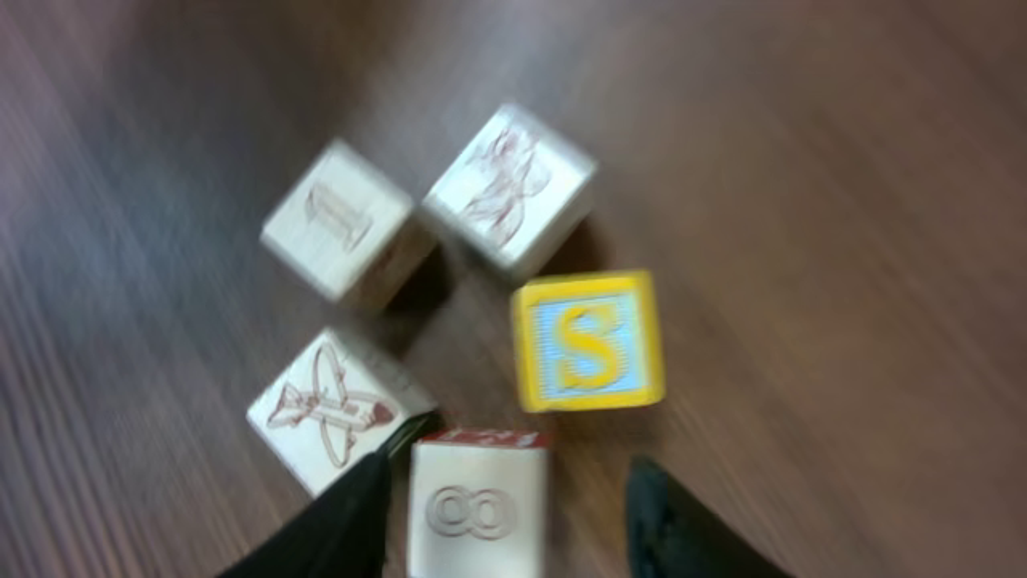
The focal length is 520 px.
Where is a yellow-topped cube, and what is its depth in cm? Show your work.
Position in the image: (589, 363)
Edges: (517, 348), (657, 336)
Span in pixels = √((657 - 517)² + (348 - 336)²) = 141 px
Actual span ≈ 3.2 cm
Distance = focal length · actual span / span in pixels = 520 · 3.2 / 141 = 11.8 cm
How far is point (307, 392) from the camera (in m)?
0.126
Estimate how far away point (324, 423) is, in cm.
12.4
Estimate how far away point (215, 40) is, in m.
0.178
